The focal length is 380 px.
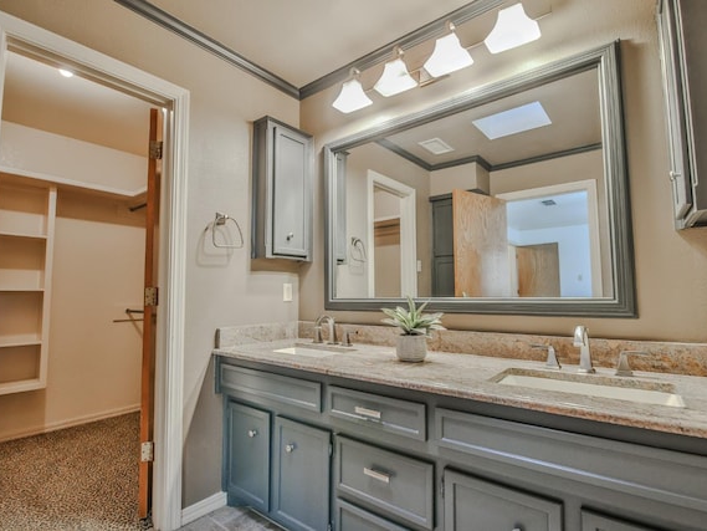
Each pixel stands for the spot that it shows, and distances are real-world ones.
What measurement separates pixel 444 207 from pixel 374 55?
1.01m

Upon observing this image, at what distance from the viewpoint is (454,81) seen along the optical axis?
187cm

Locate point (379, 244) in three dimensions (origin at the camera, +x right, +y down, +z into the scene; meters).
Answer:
(0.16, -0.13, 2.21)

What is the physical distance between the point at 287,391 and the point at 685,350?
1.48 metres

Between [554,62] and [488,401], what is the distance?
143cm

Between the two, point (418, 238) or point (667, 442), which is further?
point (418, 238)

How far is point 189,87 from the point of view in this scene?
6.62 feet

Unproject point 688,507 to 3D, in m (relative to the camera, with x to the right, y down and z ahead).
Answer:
(0.72, 0.52, 0.78)

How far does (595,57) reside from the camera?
147 centimetres

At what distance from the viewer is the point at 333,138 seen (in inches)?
94.7

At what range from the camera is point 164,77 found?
1.92m

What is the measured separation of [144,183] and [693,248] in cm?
394

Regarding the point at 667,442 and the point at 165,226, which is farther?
the point at 165,226

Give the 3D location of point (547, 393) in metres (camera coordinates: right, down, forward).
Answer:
(0.54, 0.35, 1.03)

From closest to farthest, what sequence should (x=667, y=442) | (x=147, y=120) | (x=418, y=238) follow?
(x=667, y=442) < (x=418, y=238) < (x=147, y=120)

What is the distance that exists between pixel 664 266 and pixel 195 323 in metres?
2.05

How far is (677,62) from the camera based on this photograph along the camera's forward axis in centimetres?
105

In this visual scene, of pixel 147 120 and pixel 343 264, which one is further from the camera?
pixel 147 120

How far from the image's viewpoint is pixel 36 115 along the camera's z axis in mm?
2797

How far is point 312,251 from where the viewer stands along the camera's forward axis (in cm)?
244

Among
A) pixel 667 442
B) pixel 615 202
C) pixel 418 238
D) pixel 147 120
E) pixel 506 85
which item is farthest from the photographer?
pixel 147 120

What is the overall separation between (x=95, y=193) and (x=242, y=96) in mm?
1844

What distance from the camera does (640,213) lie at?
1.37 metres
